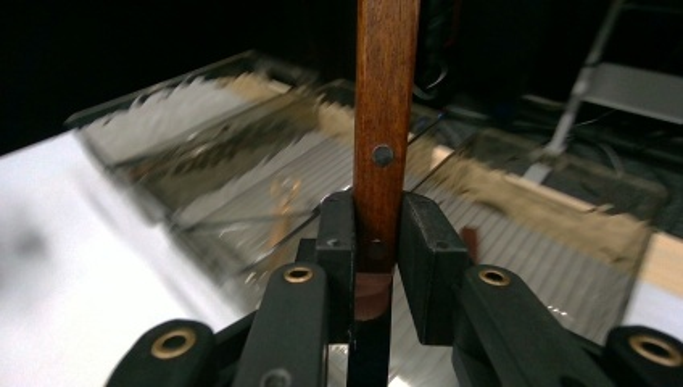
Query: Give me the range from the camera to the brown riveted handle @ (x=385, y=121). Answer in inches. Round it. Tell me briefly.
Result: Seen from the camera, the brown riveted handle @ (x=385, y=121) lies at a depth of 3 inches.
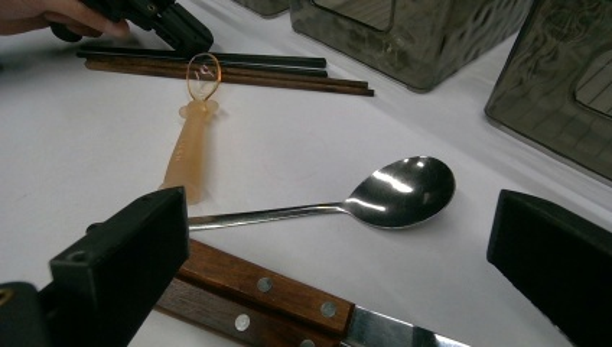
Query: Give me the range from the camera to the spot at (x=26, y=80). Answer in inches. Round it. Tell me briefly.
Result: Seen from the camera, the spot at (x=26, y=80) lies at a depth of 11 inches.
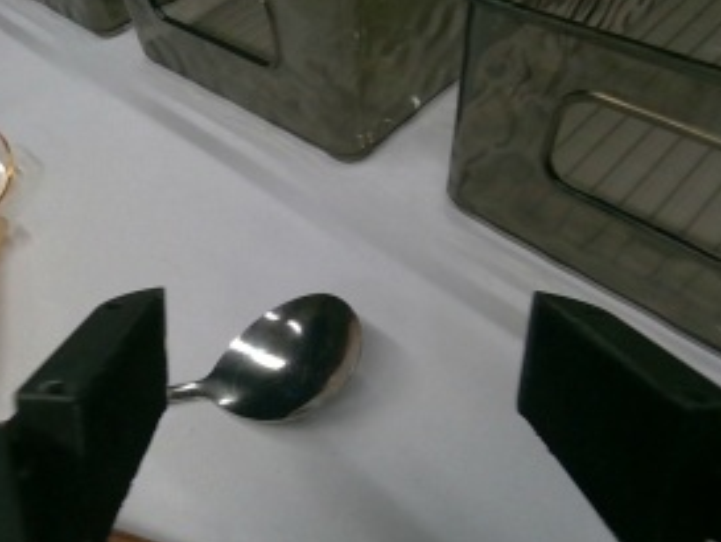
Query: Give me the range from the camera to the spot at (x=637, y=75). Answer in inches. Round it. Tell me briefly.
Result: Seen from the camera, the spot at (x=637, y=75) lies at a depth of 5 inches.
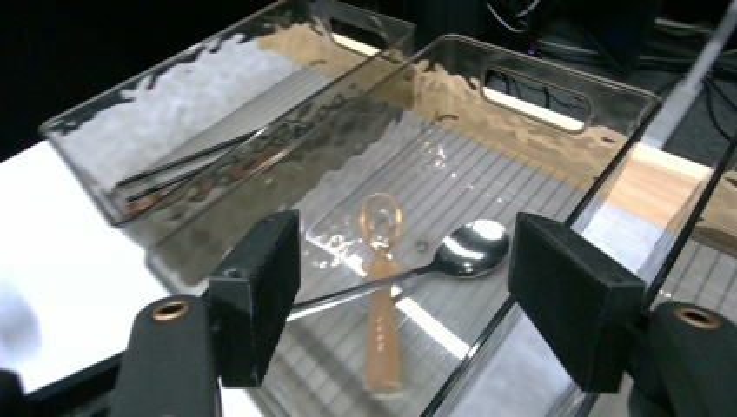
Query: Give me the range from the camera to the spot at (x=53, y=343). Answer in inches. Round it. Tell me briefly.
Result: Seen from the camera, the spot at (x=53, y=343) lies at a depth of 10 inches.
